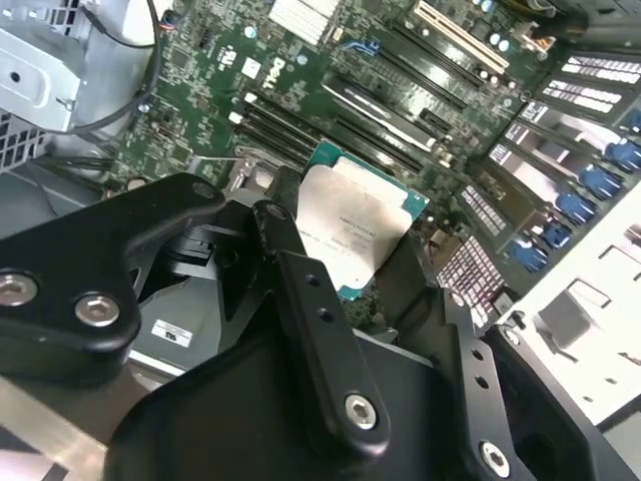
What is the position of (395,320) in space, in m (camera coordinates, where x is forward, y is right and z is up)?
(0.132, 0.025, -0.027)

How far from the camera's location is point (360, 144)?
0.352 metres

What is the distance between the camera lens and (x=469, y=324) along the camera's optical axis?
0.107 m

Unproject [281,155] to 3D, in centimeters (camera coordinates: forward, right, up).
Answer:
(35.6, -3.3, 7.4)

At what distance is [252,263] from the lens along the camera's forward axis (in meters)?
0.102

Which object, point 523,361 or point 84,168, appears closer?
point 523,361

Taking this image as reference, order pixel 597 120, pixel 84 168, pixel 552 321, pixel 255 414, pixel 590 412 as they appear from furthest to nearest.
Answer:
pixel 590 412 → pixel 84 168 → pixel 552 321 → pixel 597 120 → pixel 255 414

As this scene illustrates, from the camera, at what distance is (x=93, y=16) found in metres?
0.308

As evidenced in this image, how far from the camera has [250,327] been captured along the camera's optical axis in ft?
0.306

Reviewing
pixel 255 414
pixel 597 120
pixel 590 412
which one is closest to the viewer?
pixel 255 414

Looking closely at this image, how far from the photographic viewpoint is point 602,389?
52.0 centimetres

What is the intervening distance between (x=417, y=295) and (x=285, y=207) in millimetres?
50

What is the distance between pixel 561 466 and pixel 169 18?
1.138 ft

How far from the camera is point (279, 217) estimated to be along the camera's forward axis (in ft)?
0.361

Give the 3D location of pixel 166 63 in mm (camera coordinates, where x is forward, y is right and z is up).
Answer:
(322, -125, 143)

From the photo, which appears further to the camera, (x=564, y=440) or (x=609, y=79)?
(x=609, y=79)

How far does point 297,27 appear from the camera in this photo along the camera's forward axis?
0.302 meters

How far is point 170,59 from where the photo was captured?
1.052 ft

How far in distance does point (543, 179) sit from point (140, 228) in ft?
0.895

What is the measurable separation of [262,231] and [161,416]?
0.053 m

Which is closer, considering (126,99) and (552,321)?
(552,321)

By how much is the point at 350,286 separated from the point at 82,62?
9.80 inches

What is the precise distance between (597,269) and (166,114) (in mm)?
455
